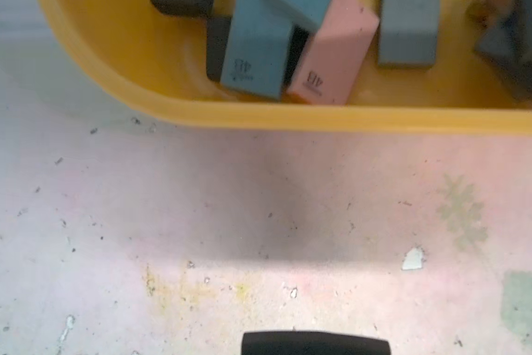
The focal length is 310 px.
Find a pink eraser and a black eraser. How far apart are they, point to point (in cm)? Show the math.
Pink eraser: pixel (335, 50), depth ~ 12.7 cm
Black eraser: pixel (220, 21), depth ~ 13.2 cm
Offset in the image plane ~ 5.0 cm
Depth offset = 13.2 - 12.7 = 0.5 cm
Distance = sqrt(offset in the image plane**2 + depth offset**2) = sqrt(5.0**2 + 0.5**2) = 5.0 cm
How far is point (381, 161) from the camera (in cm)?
14.7
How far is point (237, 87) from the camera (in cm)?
12.6
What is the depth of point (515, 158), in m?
0.146
